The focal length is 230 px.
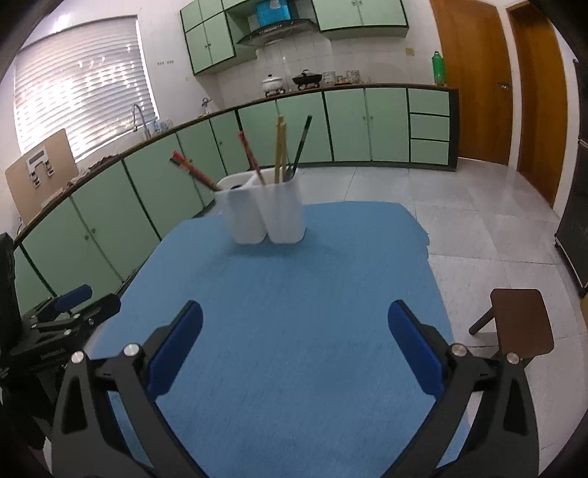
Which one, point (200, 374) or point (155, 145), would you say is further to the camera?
point (155, 145)

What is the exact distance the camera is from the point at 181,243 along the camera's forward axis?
1.621ft

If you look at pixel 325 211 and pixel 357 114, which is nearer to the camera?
pixel 325 211

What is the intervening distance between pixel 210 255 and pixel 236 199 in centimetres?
14.0

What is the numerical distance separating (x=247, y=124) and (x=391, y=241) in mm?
2248

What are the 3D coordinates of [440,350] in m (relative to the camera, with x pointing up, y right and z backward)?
(-0.042, 0.056, -0.066)

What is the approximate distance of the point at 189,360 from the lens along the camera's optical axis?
25.1 centimetres

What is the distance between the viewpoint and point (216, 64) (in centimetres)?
183.8

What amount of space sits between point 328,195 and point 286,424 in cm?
159.7

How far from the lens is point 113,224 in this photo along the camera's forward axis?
1.090 metres

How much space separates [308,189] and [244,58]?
71.54 inches

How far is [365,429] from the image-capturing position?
15.6 centimetres

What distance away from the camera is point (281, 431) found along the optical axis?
0.170 metres

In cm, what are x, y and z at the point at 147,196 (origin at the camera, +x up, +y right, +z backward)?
(31.1, -103.8, -131.9)

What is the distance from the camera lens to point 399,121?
1607mm

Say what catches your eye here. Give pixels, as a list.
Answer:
- brown stool [522, 323]
- dark utensil [301, 145]

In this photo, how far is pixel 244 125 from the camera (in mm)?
2145

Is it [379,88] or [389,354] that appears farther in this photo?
[379,88]
